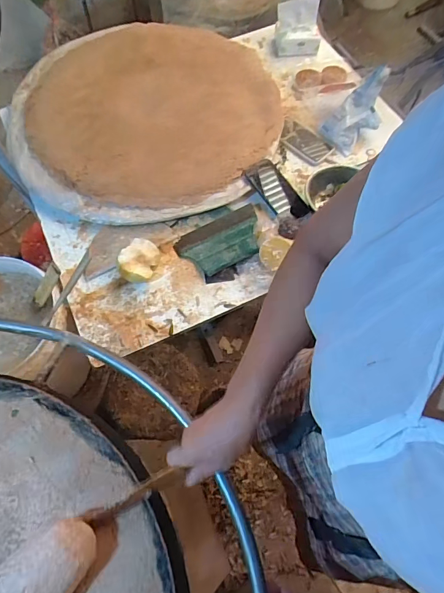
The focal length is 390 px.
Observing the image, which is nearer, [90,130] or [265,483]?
[90,130]

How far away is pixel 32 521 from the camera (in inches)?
18.41

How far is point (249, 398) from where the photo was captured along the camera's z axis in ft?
1.522

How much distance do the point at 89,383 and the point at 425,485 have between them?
927mm

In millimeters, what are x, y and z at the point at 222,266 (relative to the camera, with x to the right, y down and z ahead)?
(1, -64, 830)

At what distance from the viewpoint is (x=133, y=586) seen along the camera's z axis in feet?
1.452

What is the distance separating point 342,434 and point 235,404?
16.9 cm

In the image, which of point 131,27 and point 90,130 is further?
point 131,27

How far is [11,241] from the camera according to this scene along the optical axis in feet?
5.447

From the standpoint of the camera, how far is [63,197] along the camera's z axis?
87.8 centimetres

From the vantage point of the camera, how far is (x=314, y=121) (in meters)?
1.038

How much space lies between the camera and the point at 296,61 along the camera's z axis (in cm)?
113.2

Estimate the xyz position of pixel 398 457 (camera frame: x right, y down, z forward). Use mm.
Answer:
(125, 113, 277)

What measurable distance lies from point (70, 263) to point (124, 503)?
558 millimetres

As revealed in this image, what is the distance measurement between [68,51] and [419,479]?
124.8cm

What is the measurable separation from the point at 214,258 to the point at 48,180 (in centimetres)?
43.6

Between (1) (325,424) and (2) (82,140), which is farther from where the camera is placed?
(2) (82,140)

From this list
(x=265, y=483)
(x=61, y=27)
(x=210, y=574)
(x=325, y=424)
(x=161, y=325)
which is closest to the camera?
(x=325, y=424)

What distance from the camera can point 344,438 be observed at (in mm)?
324

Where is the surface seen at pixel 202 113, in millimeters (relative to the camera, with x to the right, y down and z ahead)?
(-47, -448, 964)

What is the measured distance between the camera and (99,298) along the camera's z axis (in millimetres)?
817

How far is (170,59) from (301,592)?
5.070 feet

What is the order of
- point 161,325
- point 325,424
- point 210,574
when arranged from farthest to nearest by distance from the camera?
point 210,574
point 161,325
point 325,424
